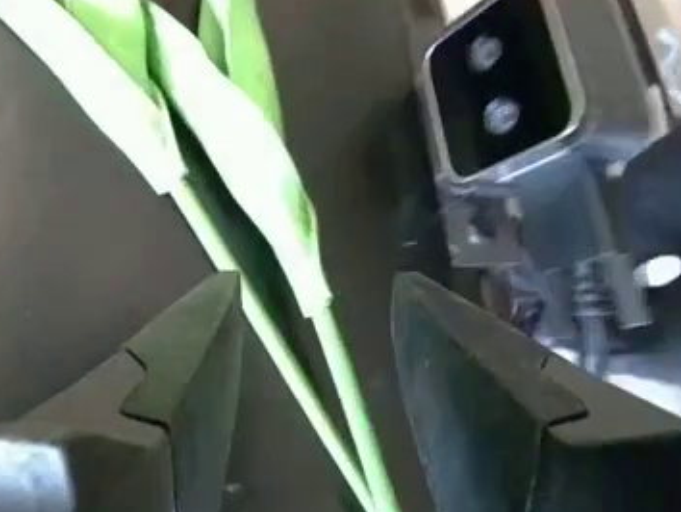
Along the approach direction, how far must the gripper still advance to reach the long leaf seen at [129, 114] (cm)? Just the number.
3.7

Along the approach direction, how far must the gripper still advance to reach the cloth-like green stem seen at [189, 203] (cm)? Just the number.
3.3

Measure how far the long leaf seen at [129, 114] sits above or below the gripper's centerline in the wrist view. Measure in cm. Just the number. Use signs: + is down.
-2.6

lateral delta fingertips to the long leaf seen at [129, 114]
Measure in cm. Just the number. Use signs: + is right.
-4.0

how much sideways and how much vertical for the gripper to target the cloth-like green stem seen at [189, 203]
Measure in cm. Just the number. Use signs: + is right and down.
(-2.7, -0.7)

